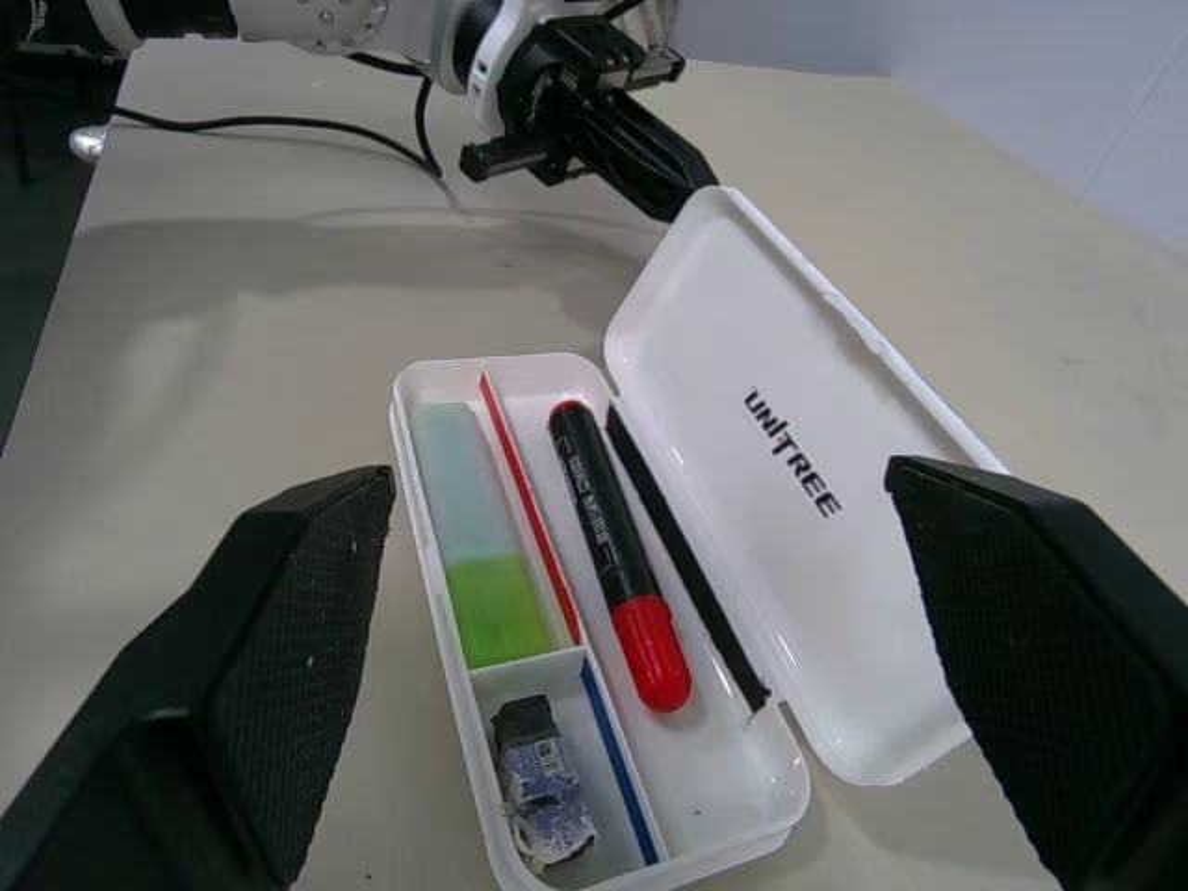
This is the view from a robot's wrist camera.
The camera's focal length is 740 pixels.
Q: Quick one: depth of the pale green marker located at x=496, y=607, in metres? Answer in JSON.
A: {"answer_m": 0.227}
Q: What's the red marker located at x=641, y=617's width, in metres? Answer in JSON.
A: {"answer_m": 0.017}
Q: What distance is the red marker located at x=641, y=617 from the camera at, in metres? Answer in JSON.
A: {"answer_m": 0.231}
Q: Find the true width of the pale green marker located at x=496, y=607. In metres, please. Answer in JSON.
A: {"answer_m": 0.027}
